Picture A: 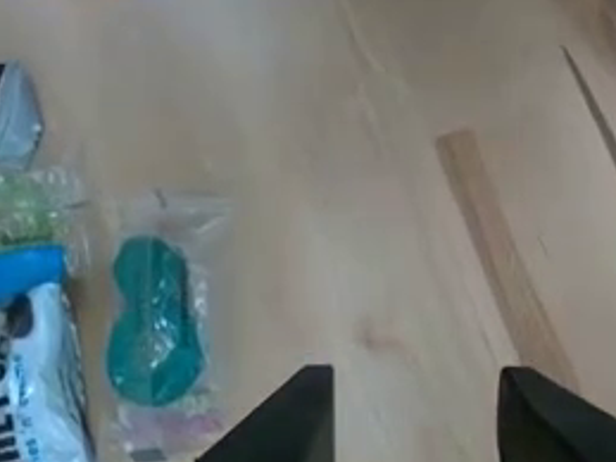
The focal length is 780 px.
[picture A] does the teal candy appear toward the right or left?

left

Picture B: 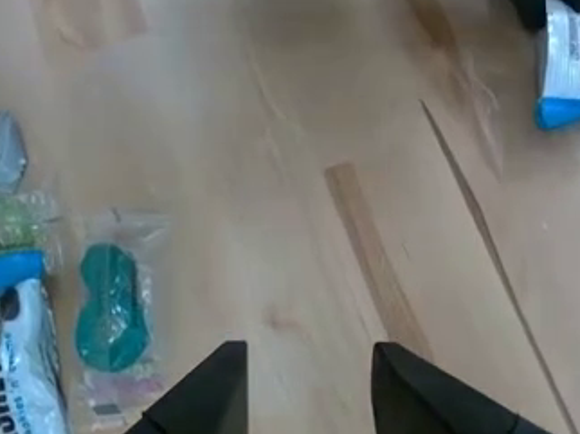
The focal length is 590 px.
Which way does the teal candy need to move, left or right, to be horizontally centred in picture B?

right

